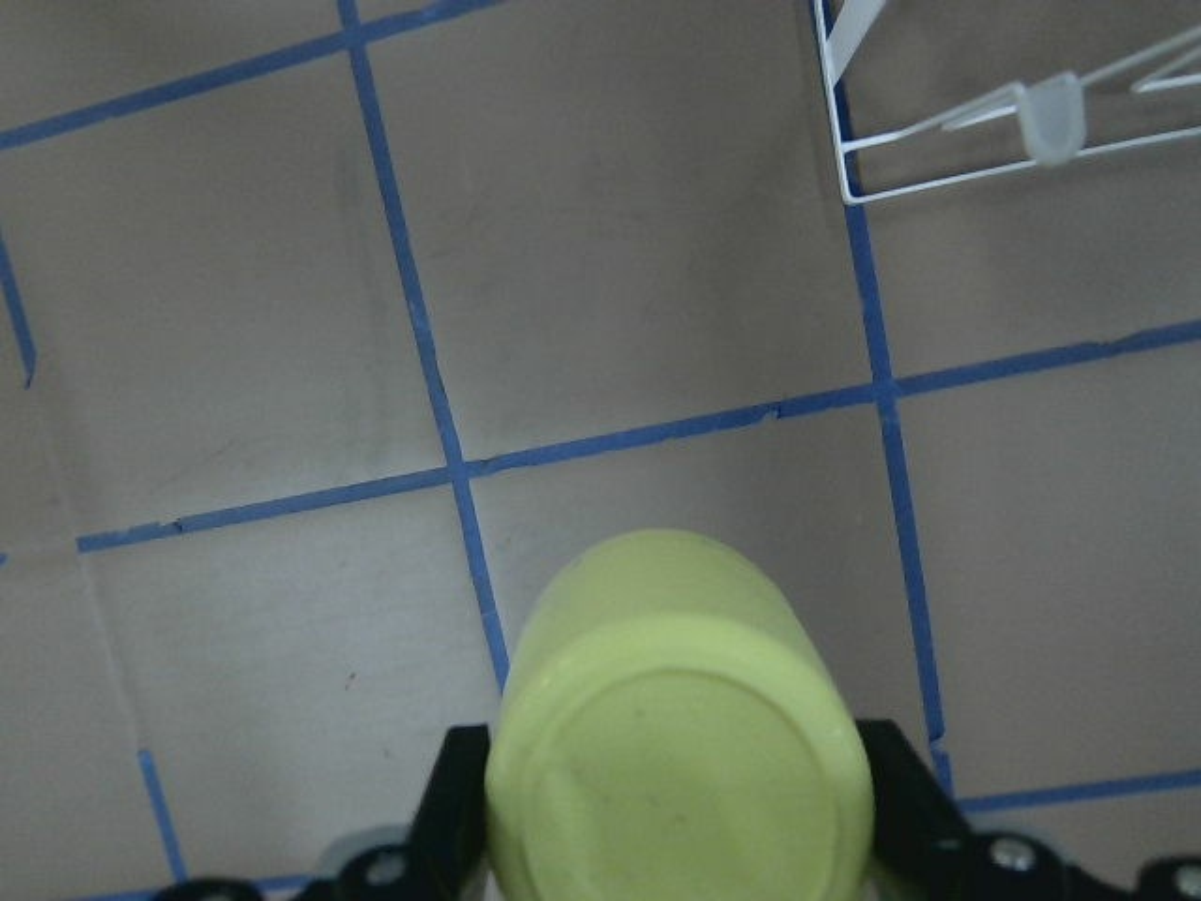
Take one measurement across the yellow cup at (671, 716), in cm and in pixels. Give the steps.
Actual size: about 5.4 cm
Opposite edges: (501, 716), (849, 716)
Size in the image = 849 - 501 = 348 px
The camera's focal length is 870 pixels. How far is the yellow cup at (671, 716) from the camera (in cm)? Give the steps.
Distance from the camera = focal length * actual size / size in the image = 870 * 5.4 / 348 = 13.5 cm
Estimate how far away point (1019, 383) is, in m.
0.450
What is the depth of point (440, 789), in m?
0.130
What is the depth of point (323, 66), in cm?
46.8
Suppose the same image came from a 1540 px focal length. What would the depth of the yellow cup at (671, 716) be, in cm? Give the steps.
Distance from the camera = focal length * actual size / size in the image = 1540 * 5.4 / 348 = 23.9 cm
